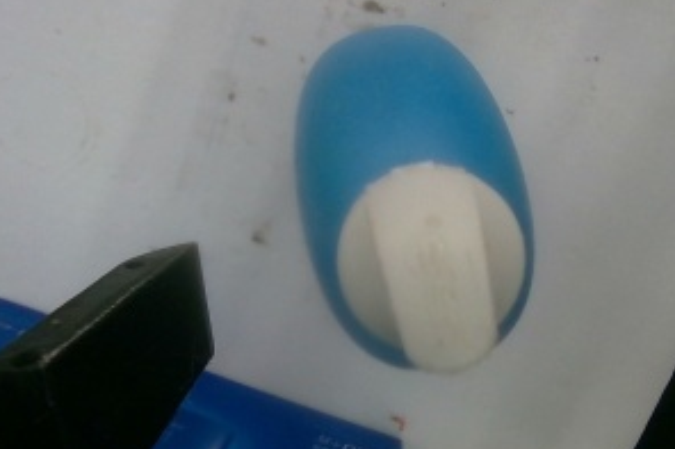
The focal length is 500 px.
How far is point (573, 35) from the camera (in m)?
0.257
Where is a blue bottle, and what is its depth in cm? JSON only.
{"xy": [416, 215], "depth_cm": 7.9}
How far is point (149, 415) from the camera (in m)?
0.077
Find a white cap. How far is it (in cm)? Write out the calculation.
Position in the image: (429, 247)
Endpoints: (377, 337), (490, 187)
Size in pixels = sqrt((490 - 377)**2 + (337 - 187)**2) = 188 px
Actual size ~ 3.2 cm
Depth = focal length * actual size / size in pixels = 500 * 3.2 / 188 = 8.5 cm
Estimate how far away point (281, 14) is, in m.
0.250
